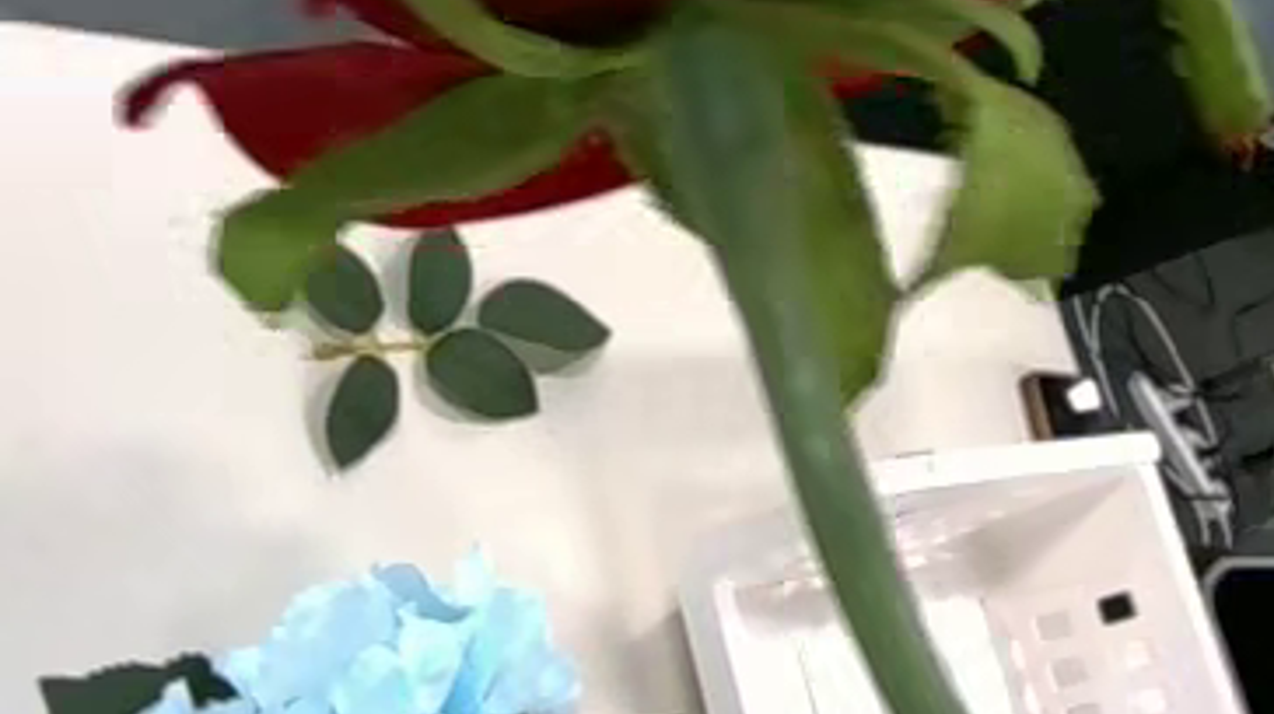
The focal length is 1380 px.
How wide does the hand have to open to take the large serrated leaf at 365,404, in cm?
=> 2.6 cm.
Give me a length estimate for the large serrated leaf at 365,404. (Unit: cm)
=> 3.7 cm.
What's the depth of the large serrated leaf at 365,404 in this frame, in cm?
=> 52.5 cm.
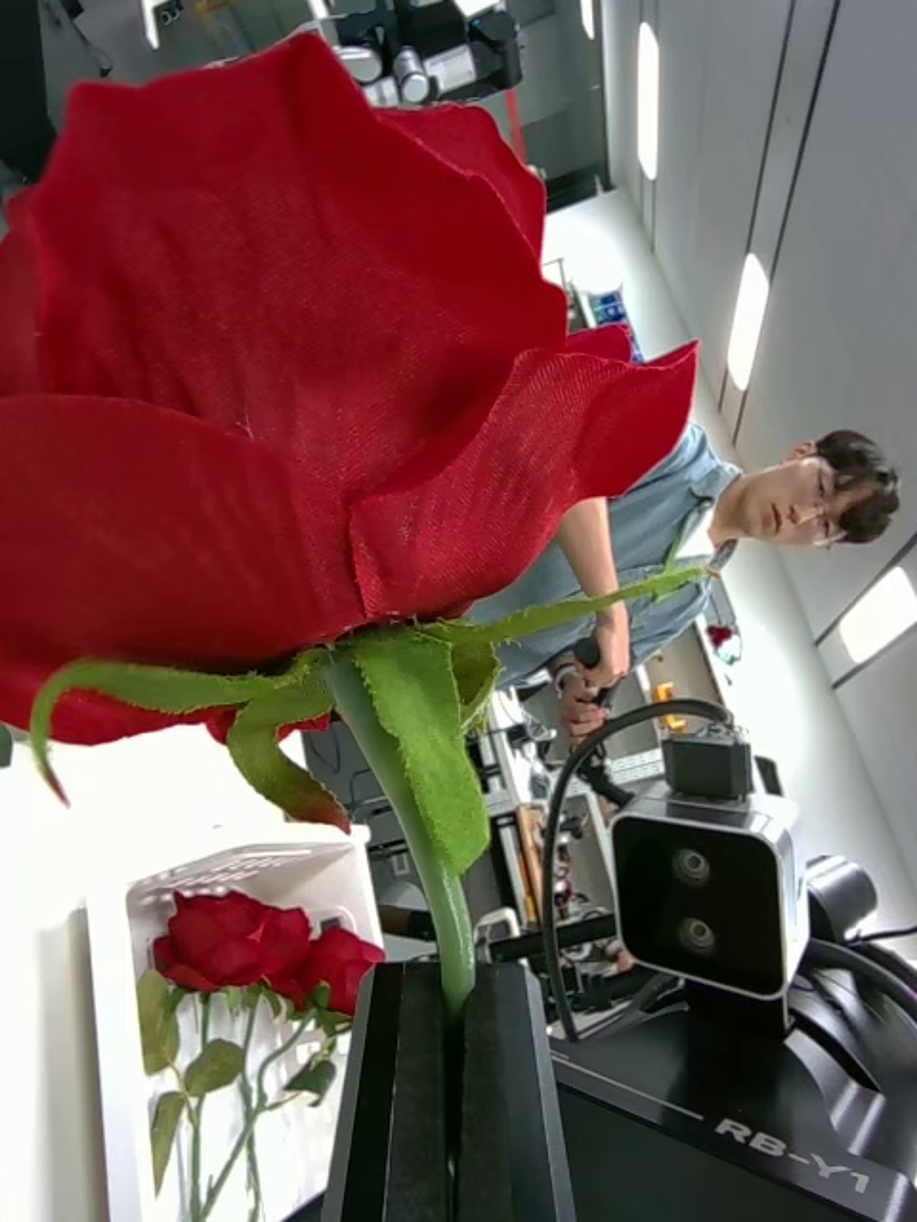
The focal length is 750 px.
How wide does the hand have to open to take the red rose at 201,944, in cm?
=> 6.4 cm.
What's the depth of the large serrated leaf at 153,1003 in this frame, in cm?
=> 50.0 cm.
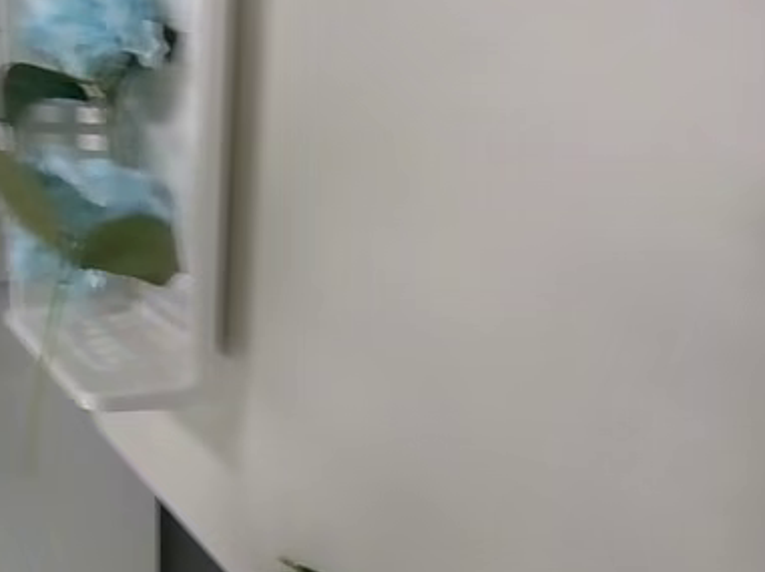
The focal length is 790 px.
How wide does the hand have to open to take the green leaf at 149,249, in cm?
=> 5.5 cm.
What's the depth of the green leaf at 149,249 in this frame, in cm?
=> 69.1 cm.
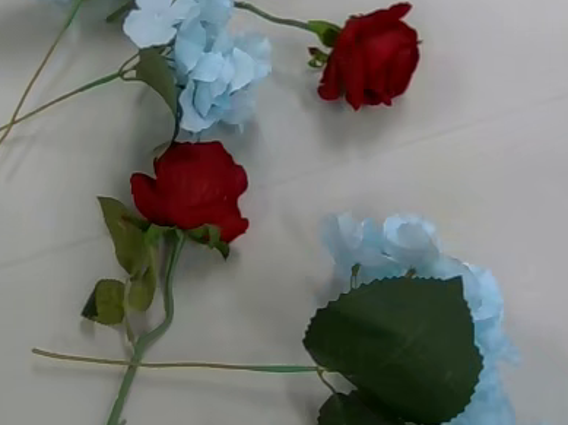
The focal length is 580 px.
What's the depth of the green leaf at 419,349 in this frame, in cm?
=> 28.3 cm.
